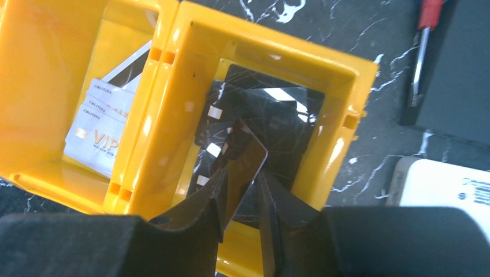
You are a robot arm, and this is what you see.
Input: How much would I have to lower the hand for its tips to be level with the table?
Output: 6.8 cm
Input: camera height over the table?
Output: 21.6 cm
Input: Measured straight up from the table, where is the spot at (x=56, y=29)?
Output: 2.5 cm
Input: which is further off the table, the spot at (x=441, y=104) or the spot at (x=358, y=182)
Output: the spot at (x=441, y=104)
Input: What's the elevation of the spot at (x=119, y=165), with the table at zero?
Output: 6.6 cm
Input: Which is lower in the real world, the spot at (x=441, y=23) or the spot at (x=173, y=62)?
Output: the spot at (x=441, y=23)
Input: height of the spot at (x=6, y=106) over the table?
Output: 4.5 cm
